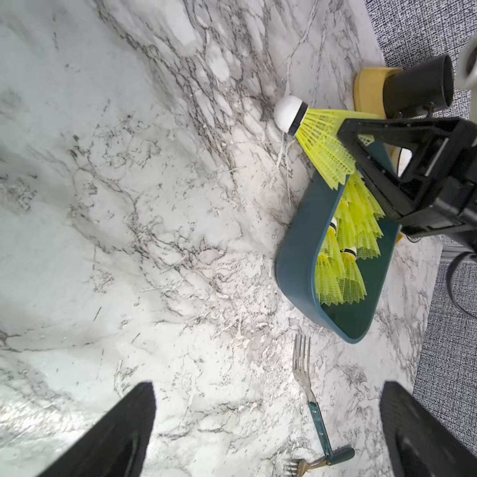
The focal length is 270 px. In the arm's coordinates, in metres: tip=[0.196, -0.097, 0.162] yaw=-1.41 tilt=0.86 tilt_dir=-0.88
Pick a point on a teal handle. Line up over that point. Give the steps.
Teal handle: at (312, 404)
Where the gripper would land: (120, 302)
Error right in the image ≈ 0.236 m
Error up in the image ≈ -0.181 m
Image right, in the arm's axes = (cos(yaw), sin(yaw)) = (cos(-1.41), sin(-1.41)) = (0.160, -0.987)
Image up, in the arm's axes = (-sin(yaw), cos(yaw)) = (0.987, 0.160)
Move = error right * image right + error up * image up = 0.236 * (0.160, -0.987) + (-0.181) * (0.987, 0.160) = (-0.141, -0.262) m
Target = tip + move = (0.196, -0.097) + (-0.141, -0.262) = (0.055, -0.359) m
Length of the move = sqrt((-0.141)^2 + (-0.262)^2) = 0.298 m
Lined up before moving (within 0.02 m)? 0.298 >= 0.02, so no
